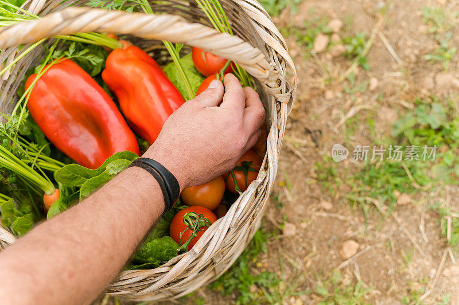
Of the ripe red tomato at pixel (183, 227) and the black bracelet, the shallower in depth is the black bracelet.
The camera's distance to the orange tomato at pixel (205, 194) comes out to 61.5 cm.
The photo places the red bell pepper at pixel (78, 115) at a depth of 66.5 cm.
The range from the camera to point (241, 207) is 53.4 cm.
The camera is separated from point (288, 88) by 56.6 cm.
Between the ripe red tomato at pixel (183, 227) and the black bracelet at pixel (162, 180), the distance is 11.5 cm.
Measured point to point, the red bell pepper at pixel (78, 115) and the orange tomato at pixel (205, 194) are 20.4 cm apart.
